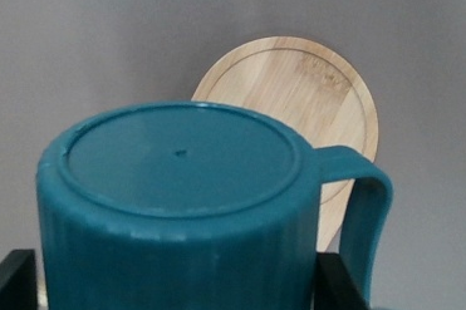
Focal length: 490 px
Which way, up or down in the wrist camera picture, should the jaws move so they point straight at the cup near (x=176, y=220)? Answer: up
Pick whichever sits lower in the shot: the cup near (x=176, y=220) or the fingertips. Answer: the fingertips
